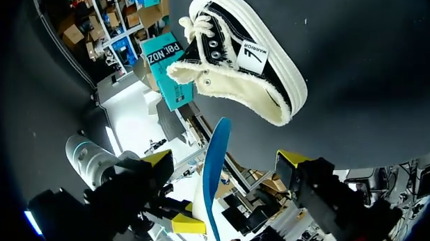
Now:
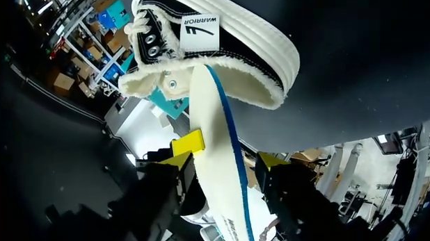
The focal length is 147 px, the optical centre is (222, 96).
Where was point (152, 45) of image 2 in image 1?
[214, 49]
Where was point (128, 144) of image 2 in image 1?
[110, 117]
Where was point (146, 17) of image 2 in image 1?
[210, 23]
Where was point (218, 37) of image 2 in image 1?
[263, 65]
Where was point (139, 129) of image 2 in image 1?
[125, 108]
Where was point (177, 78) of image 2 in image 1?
[213, 79]
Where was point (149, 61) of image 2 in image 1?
[211, 61]
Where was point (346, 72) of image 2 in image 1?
[334, 115]
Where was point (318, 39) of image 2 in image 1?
[323, 89]
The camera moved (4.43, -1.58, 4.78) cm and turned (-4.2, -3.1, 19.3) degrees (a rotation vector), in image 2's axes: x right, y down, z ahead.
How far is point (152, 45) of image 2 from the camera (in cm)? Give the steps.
Same point in image 1: (214, 49)
Lens distortion: too large to triangulate
Depth: about 11.8 cm
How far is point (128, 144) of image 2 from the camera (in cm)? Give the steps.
Same point in image 1: (110, 117)
Lens distortion: too large to triangulate
Depth: about 337.5 cm
